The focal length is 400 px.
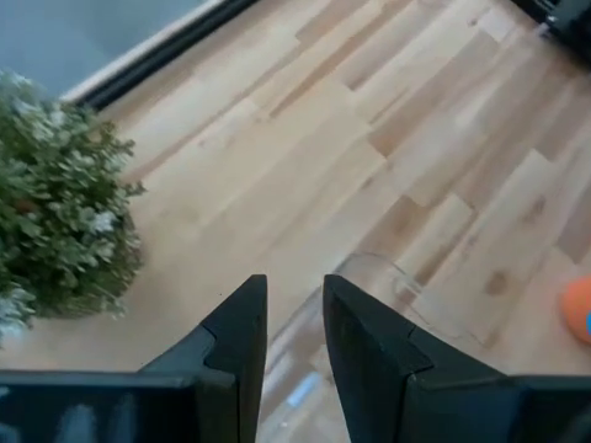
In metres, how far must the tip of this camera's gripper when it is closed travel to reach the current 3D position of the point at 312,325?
0.329

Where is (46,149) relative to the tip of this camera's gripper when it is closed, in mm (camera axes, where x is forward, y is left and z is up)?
(103, 141, 61)

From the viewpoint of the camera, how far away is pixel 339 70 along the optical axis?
53.9cm

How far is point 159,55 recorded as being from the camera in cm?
47.0

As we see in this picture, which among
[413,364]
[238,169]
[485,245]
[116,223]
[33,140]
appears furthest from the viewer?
[485,245]

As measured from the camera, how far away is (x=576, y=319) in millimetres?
488

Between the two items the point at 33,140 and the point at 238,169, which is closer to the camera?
the point at 33,140

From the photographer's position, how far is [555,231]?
1.757 feet

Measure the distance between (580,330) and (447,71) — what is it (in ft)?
1.213

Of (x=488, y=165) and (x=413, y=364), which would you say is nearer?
(x=413, y=364)

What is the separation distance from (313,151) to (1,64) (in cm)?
140.9

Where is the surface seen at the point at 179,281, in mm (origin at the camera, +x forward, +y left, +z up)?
(408, 122, -62)

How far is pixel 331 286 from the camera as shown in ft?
0.341

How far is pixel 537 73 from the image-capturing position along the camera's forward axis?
2.035 ft

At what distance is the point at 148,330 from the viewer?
0.387 metres

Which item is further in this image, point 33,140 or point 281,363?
point 281,363

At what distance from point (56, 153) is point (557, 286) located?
0.554 m

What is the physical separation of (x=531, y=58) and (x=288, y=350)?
1.855 feet

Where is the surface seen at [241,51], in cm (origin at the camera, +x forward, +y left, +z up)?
(51.3, 7.0, 22.1)

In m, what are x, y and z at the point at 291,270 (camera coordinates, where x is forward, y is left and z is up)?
(0.440, 0.006, -0.053)

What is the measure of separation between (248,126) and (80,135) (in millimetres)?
269

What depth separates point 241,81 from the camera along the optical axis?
49.9 cm

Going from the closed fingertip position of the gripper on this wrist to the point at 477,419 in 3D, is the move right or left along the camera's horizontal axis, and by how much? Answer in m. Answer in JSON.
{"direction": "right", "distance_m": 0.019}

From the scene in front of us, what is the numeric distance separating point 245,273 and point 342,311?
0.348 m

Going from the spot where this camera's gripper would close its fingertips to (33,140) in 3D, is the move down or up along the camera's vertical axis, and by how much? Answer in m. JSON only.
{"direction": "up", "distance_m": 0.066}

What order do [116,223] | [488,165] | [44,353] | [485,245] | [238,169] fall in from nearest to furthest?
[116,223] → [44,353] → [238,169] → [485,245] → [488,165]

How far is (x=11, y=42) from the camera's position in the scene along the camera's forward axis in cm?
134.1
